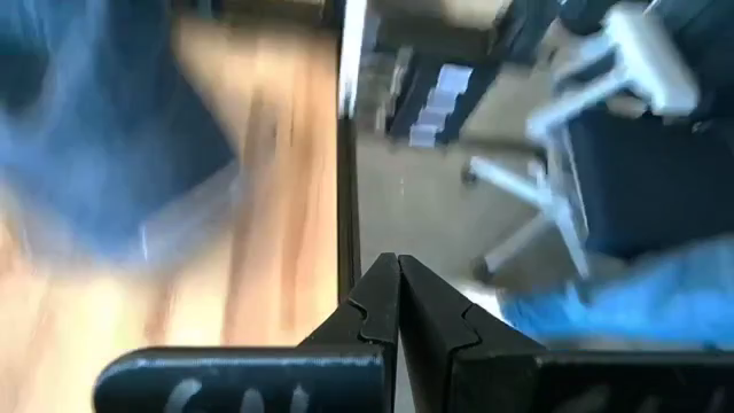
Operator: how much behind the point at (x=607, y=140) is the point at (x=389, y=204)
[centimetres] Just the number.
Robot: 43.6
Operator: What's the distance from my viewpoint to the point at (x=570, y=250)? [centimetres] Just the number.
Robot: 134.1
Operator: Pick the nearer of the point at (x=577, y=122) and the point at (x=468, y=282).
Robot: point at (x=577, y=122)
Operator: Give me the range from the camera to the point at (x=246, y=25). [centimetres] Just the number.
Robot: 47.5
Operator: If I'm looking through this camera, how far away is the point at (x=129, y=349)? [centimetres] Just the number.
Robot: 28.2
